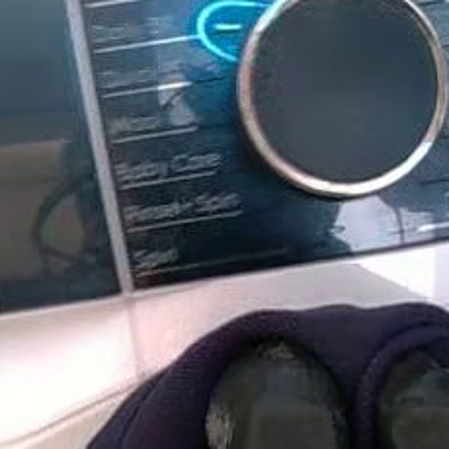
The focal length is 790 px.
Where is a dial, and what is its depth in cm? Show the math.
Location: (342, 84)
Endpoints: (237, 87), (446, 87)
Size in the image = 446 − 237 = 209 px
True size ≈ 5.4 cm
Depth = focal length × true size / size in the image = 790 × 5.4 / 209 = 20.4 cm
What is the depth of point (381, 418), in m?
0.077
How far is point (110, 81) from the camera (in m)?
0.200
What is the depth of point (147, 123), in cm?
20.4
